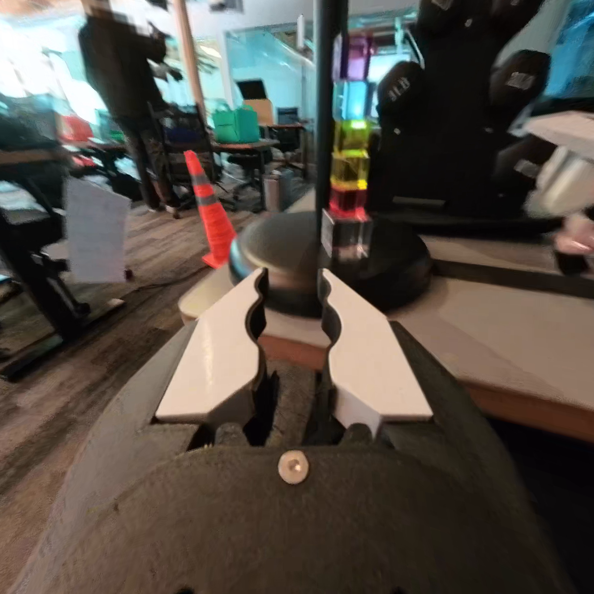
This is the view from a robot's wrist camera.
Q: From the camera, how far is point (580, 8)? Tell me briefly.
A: Estimated at 3.820 meters.
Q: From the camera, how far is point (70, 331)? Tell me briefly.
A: Estimated at 1.193 meters.
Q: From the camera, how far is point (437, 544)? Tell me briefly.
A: Estimated at 0.041 meters.
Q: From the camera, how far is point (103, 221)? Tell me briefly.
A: Estimated at 1.190 meters.
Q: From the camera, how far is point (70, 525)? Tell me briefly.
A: Estimated at 0.045 meters.
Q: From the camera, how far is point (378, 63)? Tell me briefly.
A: Estimated at 4.764 meters.
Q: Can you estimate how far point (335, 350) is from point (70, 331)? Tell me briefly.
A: roughly 1.569 meters
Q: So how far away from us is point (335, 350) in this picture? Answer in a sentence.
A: It's roughly 0.082 meters from the lens.
